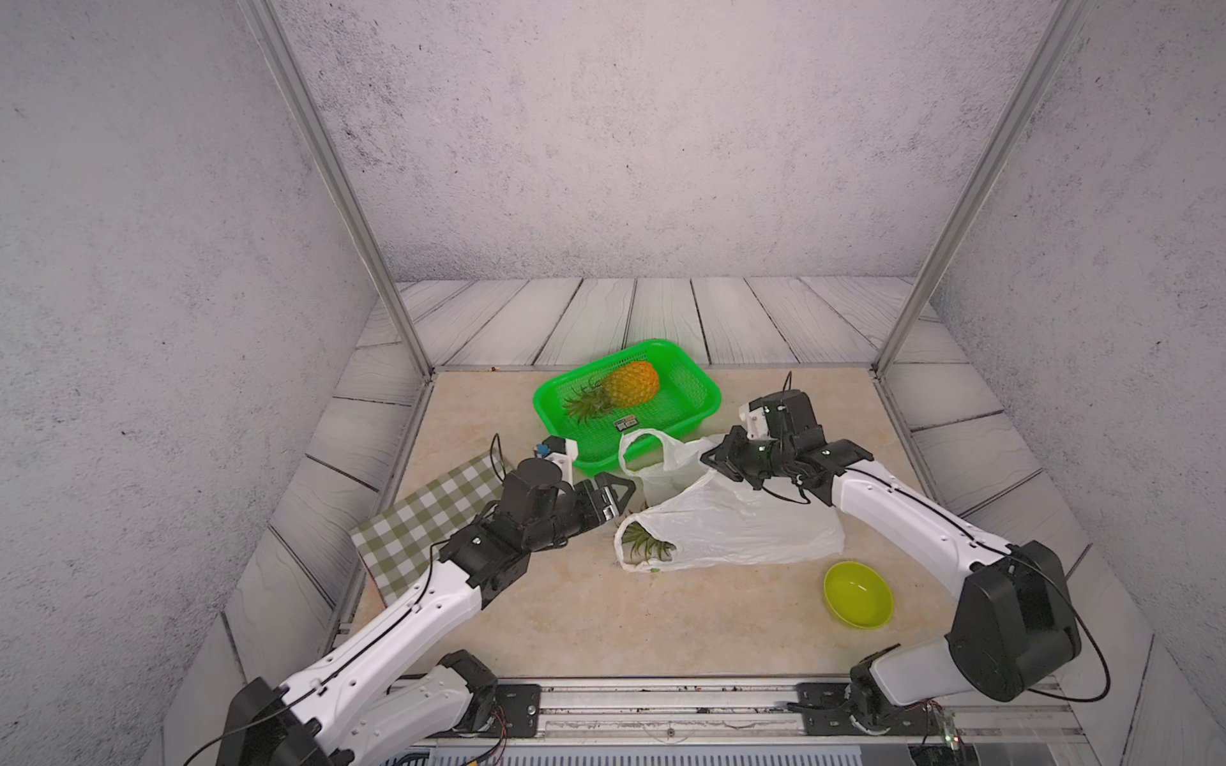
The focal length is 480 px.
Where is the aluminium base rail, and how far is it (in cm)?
(573, 712), 75.9 cm
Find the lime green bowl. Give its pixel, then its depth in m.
(857, 595), 0.854 m
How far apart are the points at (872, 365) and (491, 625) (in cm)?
109.0
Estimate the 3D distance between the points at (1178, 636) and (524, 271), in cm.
118.2
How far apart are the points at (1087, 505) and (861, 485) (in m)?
0.443
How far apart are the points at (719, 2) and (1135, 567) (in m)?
0.988
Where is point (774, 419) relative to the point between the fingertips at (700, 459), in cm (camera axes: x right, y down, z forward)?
8.1, -7.6, -16.4
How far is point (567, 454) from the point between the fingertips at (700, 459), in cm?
25.3
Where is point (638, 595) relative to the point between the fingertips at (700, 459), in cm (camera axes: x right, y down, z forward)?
-10.8, 24.7, 2.3
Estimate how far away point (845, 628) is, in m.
0.813
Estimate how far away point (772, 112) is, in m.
0.827
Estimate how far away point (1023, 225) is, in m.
0.825
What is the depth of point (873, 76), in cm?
79.1
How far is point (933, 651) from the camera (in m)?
0.527
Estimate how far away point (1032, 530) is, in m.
0.817
